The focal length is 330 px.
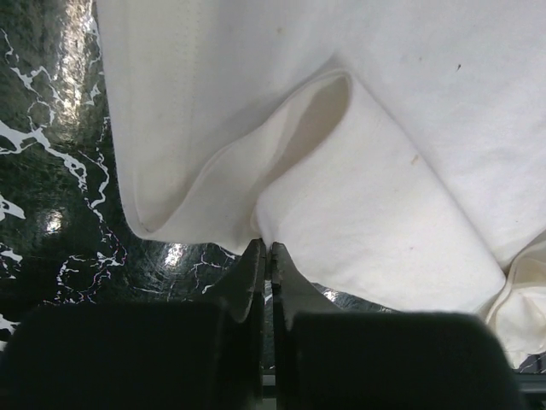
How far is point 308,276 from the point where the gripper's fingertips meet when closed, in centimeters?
4.3

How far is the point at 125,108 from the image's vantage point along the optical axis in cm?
11.6

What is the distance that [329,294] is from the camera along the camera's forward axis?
0.677 feet

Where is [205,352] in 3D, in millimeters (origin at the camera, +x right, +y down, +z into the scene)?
(-7, 14, 32)

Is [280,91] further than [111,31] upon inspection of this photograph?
Yes

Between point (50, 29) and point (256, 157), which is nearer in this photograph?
point (50, 29)

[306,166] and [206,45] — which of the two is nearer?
[206,45]

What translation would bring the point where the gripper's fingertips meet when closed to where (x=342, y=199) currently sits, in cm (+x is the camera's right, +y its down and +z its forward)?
(3.4, -2.3, 0.5)

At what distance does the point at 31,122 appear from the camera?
114 millimetres

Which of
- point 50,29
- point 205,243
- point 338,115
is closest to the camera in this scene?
point 50,29

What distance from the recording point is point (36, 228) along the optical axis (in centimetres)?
14.0

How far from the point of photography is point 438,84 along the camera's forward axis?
135 mm

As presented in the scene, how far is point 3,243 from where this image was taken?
0.141 metres

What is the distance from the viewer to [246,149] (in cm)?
13.2

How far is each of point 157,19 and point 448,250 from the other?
0.185 metres

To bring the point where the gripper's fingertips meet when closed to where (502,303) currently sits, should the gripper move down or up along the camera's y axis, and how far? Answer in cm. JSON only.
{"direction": "down", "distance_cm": 4.9}

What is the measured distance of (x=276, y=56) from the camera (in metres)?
0.115

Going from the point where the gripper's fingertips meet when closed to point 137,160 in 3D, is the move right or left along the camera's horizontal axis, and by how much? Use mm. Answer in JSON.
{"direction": "left", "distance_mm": 51}

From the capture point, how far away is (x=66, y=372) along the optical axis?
0.100ft

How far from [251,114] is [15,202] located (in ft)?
0.327

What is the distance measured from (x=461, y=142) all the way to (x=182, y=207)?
0.431ft

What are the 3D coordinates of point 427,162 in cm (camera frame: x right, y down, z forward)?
(7.3, -2.2, 15.7)

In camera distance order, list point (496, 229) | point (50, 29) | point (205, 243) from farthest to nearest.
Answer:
point (496, 229) → point (205, 243) → point (50, 29)

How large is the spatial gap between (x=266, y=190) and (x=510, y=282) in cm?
19.2

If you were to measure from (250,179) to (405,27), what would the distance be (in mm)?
82

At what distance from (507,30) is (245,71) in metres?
0.103

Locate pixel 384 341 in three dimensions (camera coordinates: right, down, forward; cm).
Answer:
(1.1, 1.3, 3.2)
